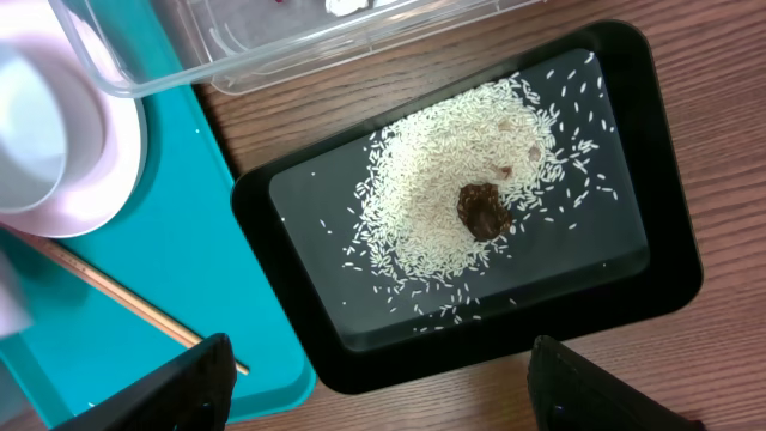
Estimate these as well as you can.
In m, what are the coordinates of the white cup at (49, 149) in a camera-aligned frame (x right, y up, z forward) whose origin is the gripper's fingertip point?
(-0.267, 0.087, 0.217)

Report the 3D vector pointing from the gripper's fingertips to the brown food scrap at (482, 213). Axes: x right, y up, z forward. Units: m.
(0.075, 0.035, 0.187)

